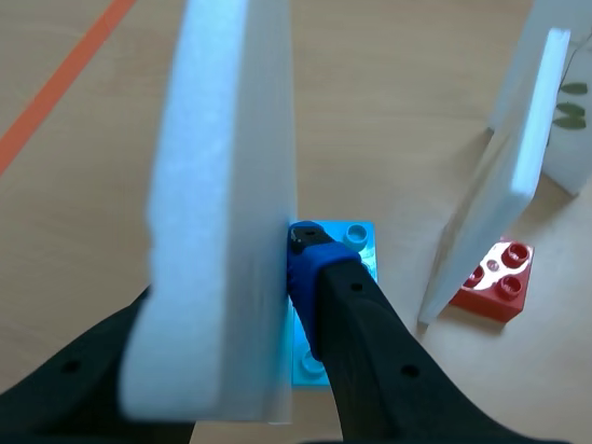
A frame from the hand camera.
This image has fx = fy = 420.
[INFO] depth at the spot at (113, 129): 280 millimeters
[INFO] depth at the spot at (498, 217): 105 millimeters
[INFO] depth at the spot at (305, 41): 297 millimeters
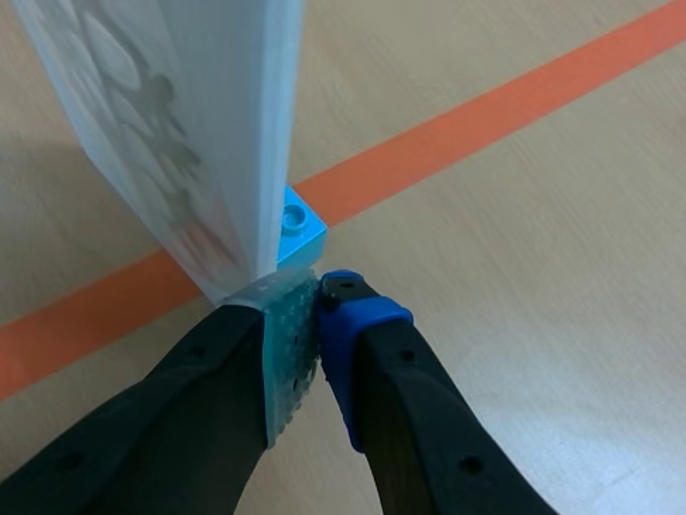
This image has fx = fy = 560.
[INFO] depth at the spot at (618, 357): 177 millimeters
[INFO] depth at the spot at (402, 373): 85 millimeters
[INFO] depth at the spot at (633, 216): 199 millimeters
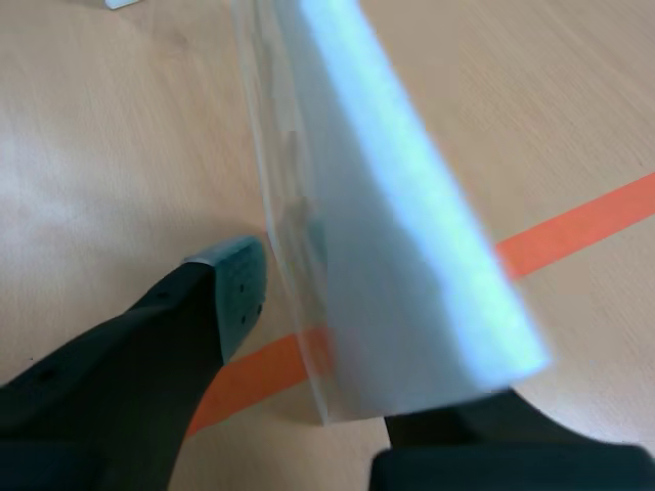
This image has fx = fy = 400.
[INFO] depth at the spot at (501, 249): 197 millimeters
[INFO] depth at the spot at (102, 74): 245 millimeters
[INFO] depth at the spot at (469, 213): 206 millimeters
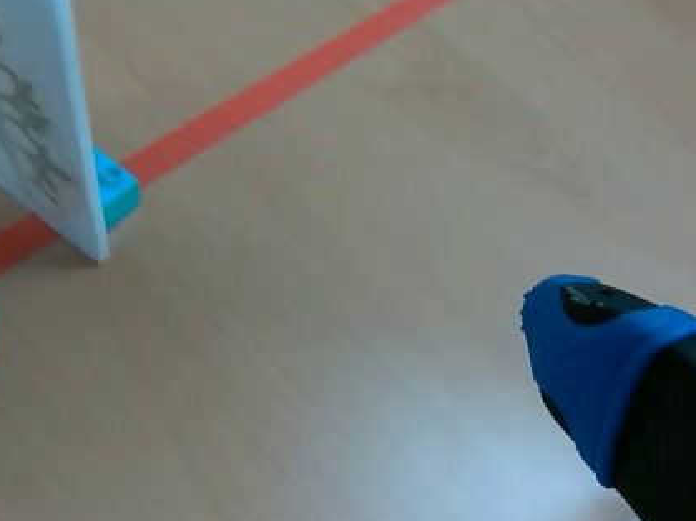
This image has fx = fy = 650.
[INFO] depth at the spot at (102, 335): 283 millimeters
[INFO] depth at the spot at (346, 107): 371 millimeters
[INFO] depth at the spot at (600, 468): 96 millimeters
